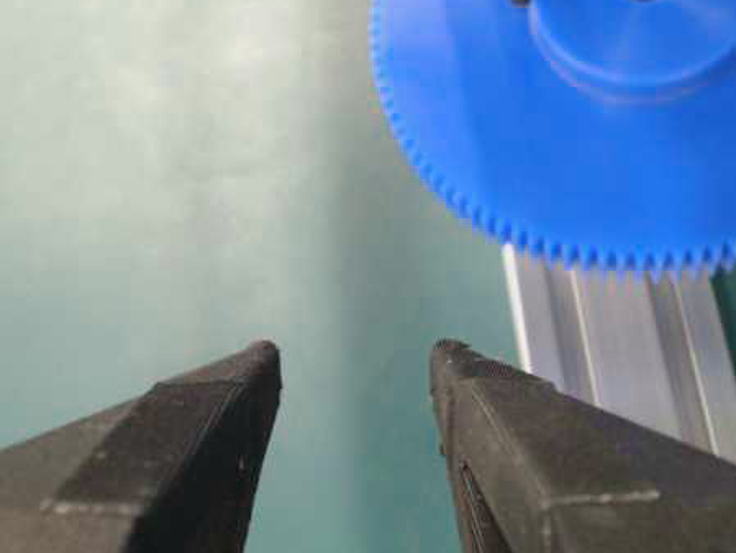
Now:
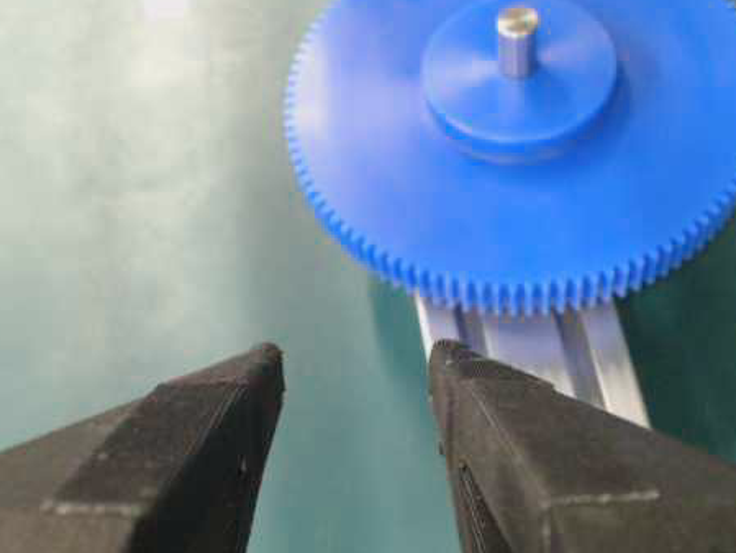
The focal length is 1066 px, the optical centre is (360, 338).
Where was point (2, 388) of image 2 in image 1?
[90, 374]
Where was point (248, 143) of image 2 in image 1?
[343, 130]
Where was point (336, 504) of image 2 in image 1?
[425, 512]
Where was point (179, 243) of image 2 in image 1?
[270, 232]
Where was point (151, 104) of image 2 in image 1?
[245, 85]
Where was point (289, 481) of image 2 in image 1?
[377, 485]
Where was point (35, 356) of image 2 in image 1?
[123, 343]
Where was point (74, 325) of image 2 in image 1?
[163, 313]
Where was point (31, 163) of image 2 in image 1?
[123, 143]
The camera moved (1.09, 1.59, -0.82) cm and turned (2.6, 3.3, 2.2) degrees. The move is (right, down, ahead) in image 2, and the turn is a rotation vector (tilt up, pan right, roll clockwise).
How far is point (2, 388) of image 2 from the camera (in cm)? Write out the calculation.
In image 1: (90, 374)
Lens distortion: small
Corrected for the turn = (90, 374) rotated by (-2.6, -3.3, -2.2) degrees = (25, 435)
Shift in y = 435 - 388 = 47 px
Pixels from centre = 435 - 338 = 97 px
Depth = (focal length * move down - pixels from centre * move ahead) / shift = (1066 * 1.59 - 97 * (-0.82)) / 47 = (1694.94 - (-79.54)) / 47 = 1774.48 / 47 = 37.8 cm
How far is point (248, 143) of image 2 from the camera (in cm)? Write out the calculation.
In image 1: (343, 130)
Lens distortion: small
Corrected for the turn = (343, 130) rotated by (-2.6, -3.3, -2.2) degrees = (275, 181)
Shift in y = 181 - 143 = 38 px
Pixels from centre = 181 - 338 = -157 px
Depth = (focal length * move down - pixels from centre * move ahead) / shift = (1066 * 1.59 - (-157) * (-0.82)) / 38 = (1694.94 - 128.74) / 38 = 1566.2 / 38 = 41.2 cm
